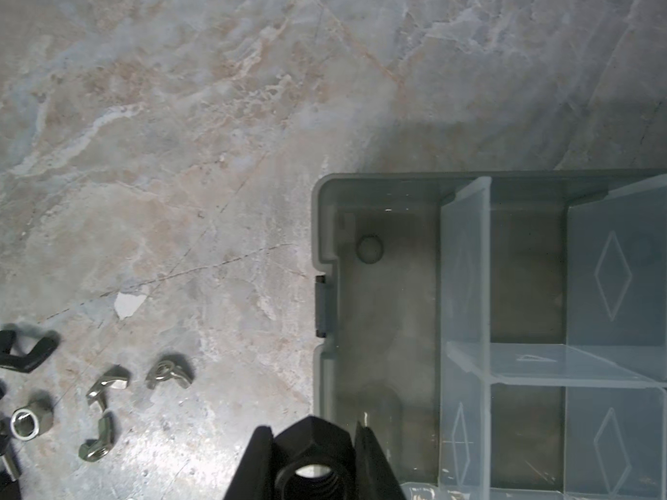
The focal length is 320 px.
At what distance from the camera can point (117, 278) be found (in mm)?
186

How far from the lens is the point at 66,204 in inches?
7.35

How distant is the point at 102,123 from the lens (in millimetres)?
189

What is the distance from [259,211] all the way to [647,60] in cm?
22.7

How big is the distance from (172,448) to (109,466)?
4.1 cm

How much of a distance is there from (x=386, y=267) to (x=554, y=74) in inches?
5.37

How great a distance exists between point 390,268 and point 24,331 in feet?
0.74

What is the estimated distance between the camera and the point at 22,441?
0.18 m

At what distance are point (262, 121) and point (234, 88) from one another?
0.03 meters

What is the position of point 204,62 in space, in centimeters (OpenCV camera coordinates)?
(-7.8, -10.4, 19.2)

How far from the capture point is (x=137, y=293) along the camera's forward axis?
0.609 ft

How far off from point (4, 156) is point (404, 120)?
9.70 inches

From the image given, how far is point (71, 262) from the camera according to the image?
7.29 inches

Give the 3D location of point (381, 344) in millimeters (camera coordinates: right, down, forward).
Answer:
(26, 50, 185)

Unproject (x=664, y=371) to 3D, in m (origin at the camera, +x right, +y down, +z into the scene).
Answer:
(0.125, 0.044, 0.135)

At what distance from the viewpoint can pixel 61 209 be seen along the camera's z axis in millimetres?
186

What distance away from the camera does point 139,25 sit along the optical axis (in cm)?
19.2

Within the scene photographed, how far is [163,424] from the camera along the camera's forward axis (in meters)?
0.18
